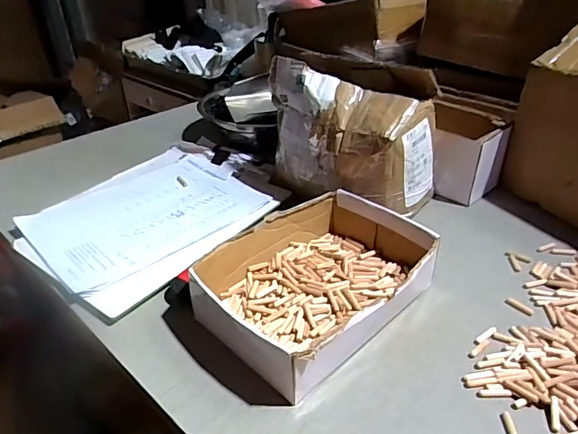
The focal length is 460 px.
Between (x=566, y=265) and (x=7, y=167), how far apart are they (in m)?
0.923

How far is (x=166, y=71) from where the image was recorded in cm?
142.8

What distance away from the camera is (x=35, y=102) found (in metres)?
1.857

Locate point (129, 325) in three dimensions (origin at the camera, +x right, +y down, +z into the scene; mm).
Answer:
(-171, 117, 490)

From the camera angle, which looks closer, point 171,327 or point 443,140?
point 171,327

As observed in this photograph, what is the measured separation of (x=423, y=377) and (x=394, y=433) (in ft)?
0.226

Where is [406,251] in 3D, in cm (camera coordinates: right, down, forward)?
(14.0, 4.1, 54.7)

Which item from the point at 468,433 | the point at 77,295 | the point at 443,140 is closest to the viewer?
the point at 468,433

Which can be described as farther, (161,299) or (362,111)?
(362,111)

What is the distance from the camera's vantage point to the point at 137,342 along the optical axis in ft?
1.537

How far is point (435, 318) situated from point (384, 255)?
0.347 feet

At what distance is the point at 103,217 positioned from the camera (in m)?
0.651

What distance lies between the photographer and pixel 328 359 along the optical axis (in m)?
0.439

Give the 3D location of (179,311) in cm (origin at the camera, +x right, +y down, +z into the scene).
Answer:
(-12.0, 10.4, 50.1)

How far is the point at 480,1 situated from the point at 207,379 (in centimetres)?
77.4

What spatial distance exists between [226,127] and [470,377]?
1.941 feet

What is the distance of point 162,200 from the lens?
0.684m

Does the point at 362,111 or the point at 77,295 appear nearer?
the point at 77,295

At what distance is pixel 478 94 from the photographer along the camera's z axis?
0.849 meters

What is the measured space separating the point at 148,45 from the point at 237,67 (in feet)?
1.451

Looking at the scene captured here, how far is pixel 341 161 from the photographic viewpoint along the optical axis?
1.945ft

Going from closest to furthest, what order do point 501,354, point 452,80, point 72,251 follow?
point 501,354 → point 72,251 → point 452,80

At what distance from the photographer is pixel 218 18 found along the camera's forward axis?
153.8 cm
